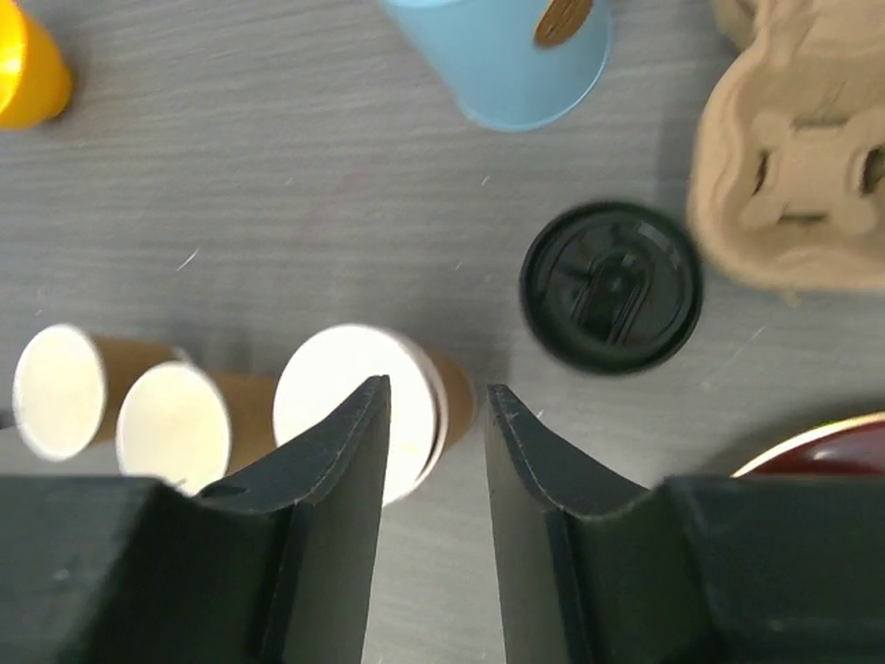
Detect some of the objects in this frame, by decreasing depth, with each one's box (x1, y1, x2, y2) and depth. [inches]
- brown paper cup: [12, 324, 177, 462]; 13.9 in
- brown paper cup: [116, 362, 275, 495]; 12.3 in
- brown paper cup: [415, 349, 477, 488]; 11.9 in
- cardboard cup carrier: [689, 0, 885, 292]; 10.3 in
- black plastic lid: [520, 202, 702, 374]; 10.1 in
- dark red bowl: [733, 412, 885, 477]; 10.1 in
- light blue cup: [380, 0, 611, 131]; 10.1 in
- cardboard cup carrier: [274, 324, 476, 505]; 9.8 in

